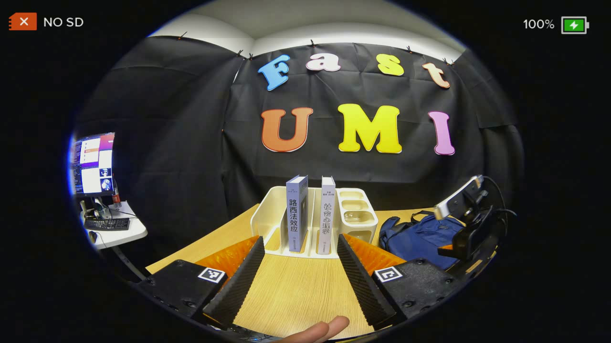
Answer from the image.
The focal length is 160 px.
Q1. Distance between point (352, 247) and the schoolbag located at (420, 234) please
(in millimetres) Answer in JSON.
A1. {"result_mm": 392}

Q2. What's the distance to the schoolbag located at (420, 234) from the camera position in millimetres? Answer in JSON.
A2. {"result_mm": 322}

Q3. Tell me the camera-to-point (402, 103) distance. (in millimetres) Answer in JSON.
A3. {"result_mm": 630}

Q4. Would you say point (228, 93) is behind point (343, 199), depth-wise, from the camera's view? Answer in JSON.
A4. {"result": true}

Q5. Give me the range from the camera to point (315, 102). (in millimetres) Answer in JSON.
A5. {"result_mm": 757}

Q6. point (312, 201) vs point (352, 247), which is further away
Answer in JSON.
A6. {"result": "point (312, 201)"}

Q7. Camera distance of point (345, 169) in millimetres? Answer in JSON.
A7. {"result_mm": 740}

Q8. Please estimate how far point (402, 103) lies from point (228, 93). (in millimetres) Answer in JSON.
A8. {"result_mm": 1114}

